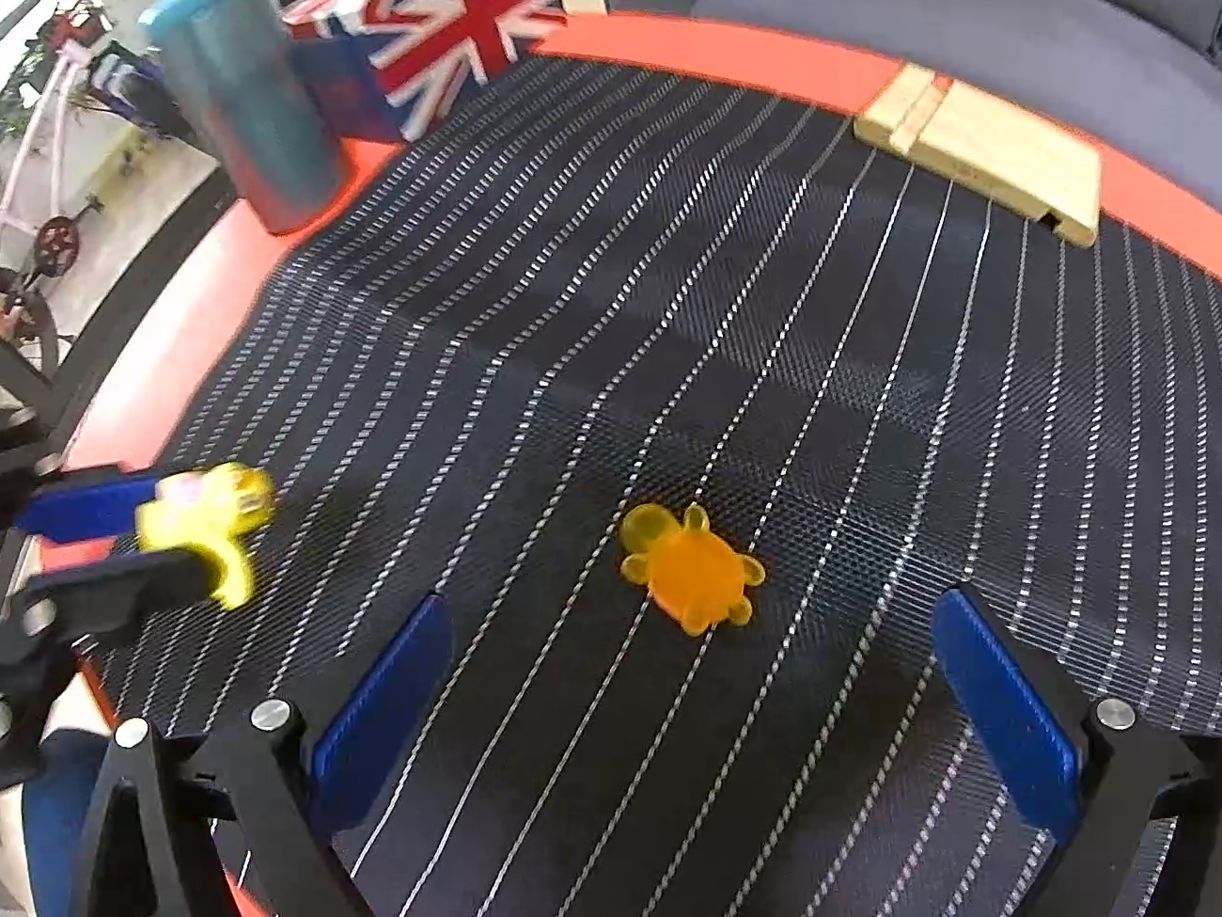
What size is the small orange turtle toy along its longest edge (centimeters)? Roughly is fine. Write numbers in words.
Four centimetres.

Can you tell whether the small orange turtle toy is broader than 1 centimetre? (yes/no)
Yes.

